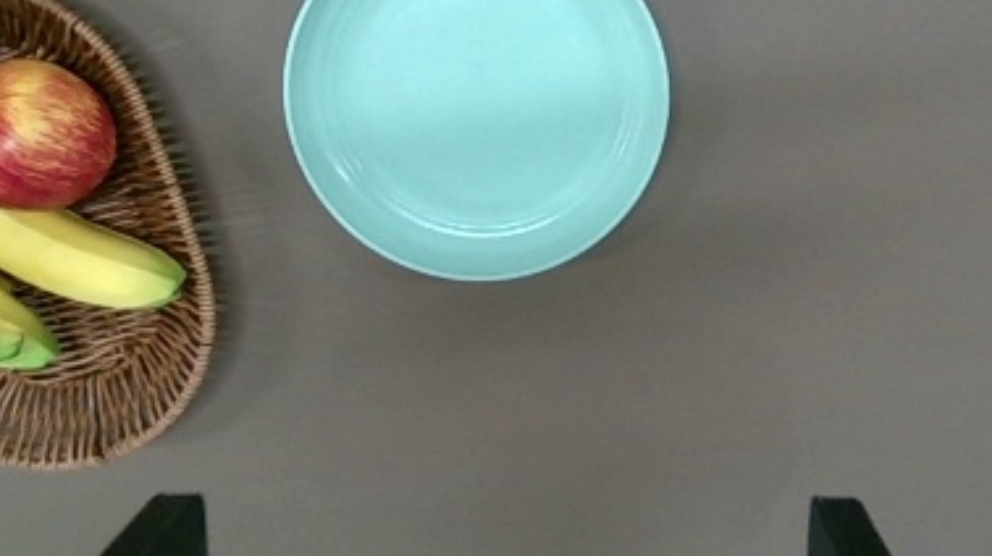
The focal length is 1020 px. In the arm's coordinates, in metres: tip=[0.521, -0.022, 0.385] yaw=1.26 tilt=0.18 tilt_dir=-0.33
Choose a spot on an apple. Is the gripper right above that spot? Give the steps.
Apple: at (27, 142)
Going straight down, the gripper lands at: (557, 61)
Error right in the image ≈ -0.248 m
Error up in the image ≈ -0.022 m
Image right, in the arm's axes = (cos(yaw), sin(yaw)) = (cos(1.26), sin(1.26)) = (0.306, 0.952)
Image up, in the arm's axes = (-sin(yaw), cos(yaw)) = (-0.952, 0.306)
Move = error right * image right + error up * image up = -0.248 * (0.306, 0.952) + (-0.022) * (-0.952, 0.306) = (-0.055, -0.243) m
Goal = tip + move = (0.521, -0.022) + (-0.055, -0.243) = (0.466, -0.265) m
Length of the move = sqrt((-0.055)^2 + (-0.243)^2) = 0.249 m
Lined up (within 0.02 m)? 0.249 >= 0.02, so no
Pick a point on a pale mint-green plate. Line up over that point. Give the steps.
Pale mint-green plate: at (476, 95)
Going straight down, the gripper lands at: (557, 61)
Error right in the image ≈ -0.044 m
Error up in the image ≈ -0.018 m
Image right, in the arm's axes = (cos(yaw), sin(yaw)) = (cos(1.26), sin(1.26)) = (0.306, 0.952)
Image up, in the arm's axes = (-sin(yaw), cos(yaw)) = (-0.952, 0.306)
Move = error right * image right + error up * image up = -0.044 * (0.306, 0.952) + (-0.018) * (-0.952, 0.306) = (0.004, -0.047) m
Goal = tip + move = (0.521, -0.022) + (0.004, -0.047) = (0.525, -0.069) m
Length of the move = sqrt(0.004^2 + (-0.047)^2) = 0.047 m
Lined up already (within 0.02 m)? 0.047 >= 0.02, so no
